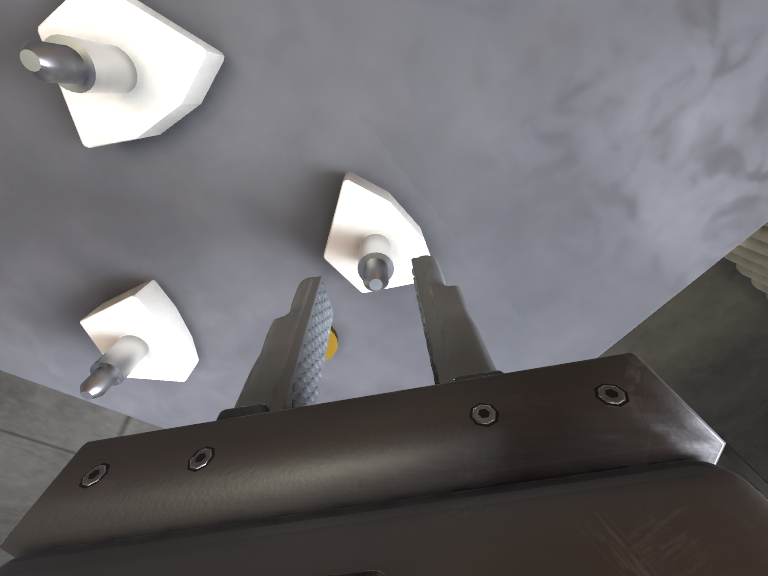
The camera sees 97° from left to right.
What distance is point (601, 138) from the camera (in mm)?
186

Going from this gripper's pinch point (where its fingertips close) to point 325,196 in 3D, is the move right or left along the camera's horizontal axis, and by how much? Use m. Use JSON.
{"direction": "left", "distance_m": 0.028}

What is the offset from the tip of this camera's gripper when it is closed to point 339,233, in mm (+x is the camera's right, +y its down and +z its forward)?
(-18, -29, 33)

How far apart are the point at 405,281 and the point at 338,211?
56 millimetres

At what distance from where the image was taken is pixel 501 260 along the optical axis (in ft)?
0.723

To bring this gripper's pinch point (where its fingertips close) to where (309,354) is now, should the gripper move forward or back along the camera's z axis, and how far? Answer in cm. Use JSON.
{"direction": "back", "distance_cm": 4.0}

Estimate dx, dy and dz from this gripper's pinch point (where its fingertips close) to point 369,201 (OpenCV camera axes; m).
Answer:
(-0.002, -0.044, 0.025)

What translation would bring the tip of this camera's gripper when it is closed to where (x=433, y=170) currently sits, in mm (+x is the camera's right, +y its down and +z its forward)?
(34, -65, 39)

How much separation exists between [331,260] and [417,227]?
0.174ft

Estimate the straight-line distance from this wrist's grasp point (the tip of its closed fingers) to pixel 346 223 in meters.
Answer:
0.048

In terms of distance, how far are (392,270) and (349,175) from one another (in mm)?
57

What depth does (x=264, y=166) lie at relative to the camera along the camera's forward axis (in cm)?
18.9

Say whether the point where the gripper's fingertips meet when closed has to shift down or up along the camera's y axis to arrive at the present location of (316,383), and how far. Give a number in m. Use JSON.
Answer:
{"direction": "down", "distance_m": 0.033}

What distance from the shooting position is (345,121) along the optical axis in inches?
7.03

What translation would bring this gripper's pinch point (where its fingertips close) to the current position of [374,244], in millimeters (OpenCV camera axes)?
(1, -21, 20)

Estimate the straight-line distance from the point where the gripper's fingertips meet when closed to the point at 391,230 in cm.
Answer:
4.6

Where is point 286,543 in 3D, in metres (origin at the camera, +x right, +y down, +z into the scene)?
(-0.013, 0.034, 0.045)

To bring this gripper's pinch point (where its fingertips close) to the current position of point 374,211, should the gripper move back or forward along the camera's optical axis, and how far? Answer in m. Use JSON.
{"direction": "forward", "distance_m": 0.028}

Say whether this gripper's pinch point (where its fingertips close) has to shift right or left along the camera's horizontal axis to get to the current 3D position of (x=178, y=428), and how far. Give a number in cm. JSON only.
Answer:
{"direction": "left", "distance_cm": 3.5}

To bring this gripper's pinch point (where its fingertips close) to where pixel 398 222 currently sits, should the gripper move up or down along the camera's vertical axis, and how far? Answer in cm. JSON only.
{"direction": "up", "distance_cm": 3.4}
